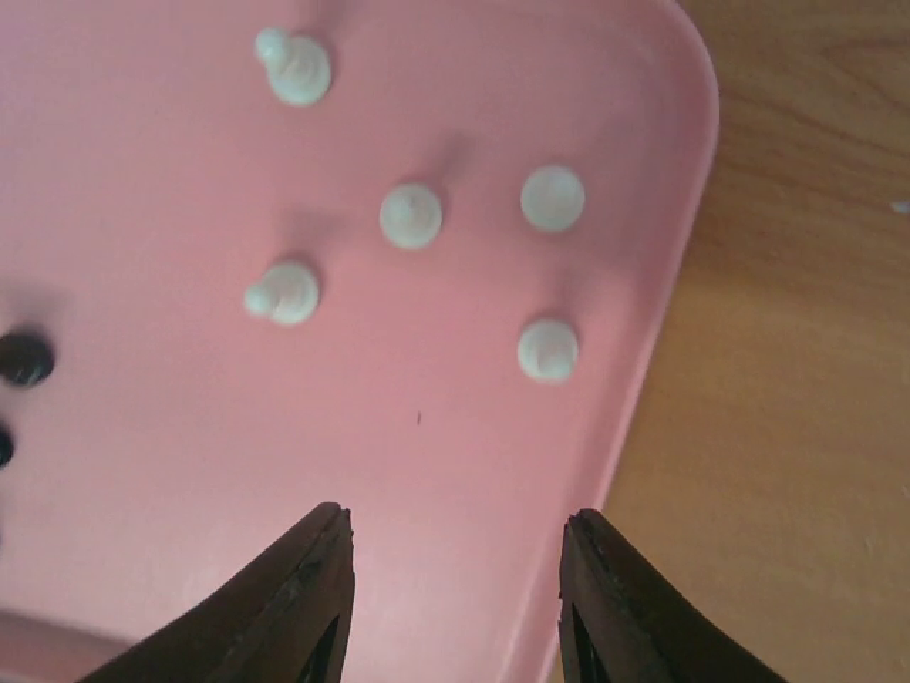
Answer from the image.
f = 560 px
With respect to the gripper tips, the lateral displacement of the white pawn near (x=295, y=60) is 0.04 m left.
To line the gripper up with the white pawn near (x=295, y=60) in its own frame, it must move 0.07 m up.
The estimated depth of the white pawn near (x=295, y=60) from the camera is 0.13 m.
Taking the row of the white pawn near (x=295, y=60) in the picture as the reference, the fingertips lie below it.
